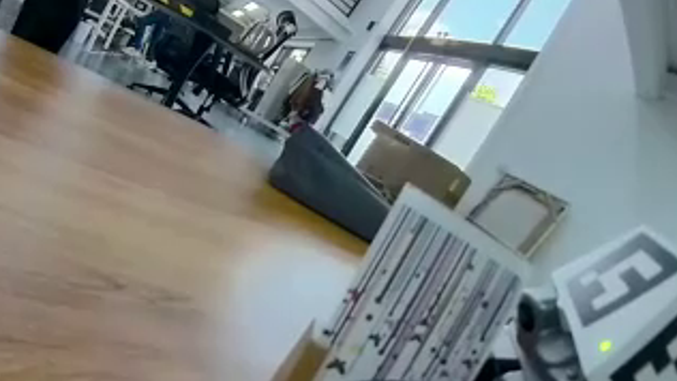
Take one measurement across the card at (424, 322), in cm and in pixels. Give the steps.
Real size ~ 8.0 cm
Opposite edges: (353, 279), (483, 359)
Size in pixels = sqrt((483 - 353)**2 + (359 - 279)**2) = 153 px
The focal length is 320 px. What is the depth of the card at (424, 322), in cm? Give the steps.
Distance = focal length * real size / size in pixels = 320 * 8.0 / 153 = 16.7 cm
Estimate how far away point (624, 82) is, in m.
2.284
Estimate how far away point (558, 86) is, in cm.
273.2
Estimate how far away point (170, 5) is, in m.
1.162
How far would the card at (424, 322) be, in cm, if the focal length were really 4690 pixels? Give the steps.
Distance = focal length * real size / size in pixels = 4690 * 8.0 / 153 = 245.2 cm
